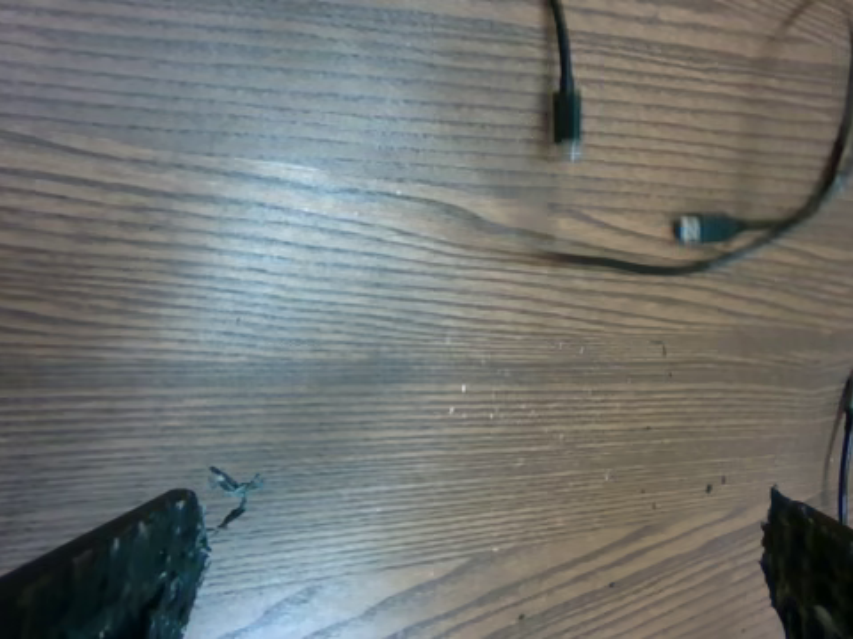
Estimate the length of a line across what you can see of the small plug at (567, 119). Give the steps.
True span ≈ 3.1 cm
Edge pixels: (567, 89), (567, 158)
Apparent span = 158 − 89 = 69 px
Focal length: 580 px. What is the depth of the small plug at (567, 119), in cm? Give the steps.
Depth = focal length × true span ÷ apparent span = 580 × 3.1 ÷ 69 = 26.1 cm
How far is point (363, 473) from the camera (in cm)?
23.7
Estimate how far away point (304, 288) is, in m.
0.219
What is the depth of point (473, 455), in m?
0.260
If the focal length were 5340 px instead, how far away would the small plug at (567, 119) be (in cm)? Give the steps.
Depth = focal length × true span ÷ apparent span = 5340 × 3.1 ÷ 69 = 239.9 cm
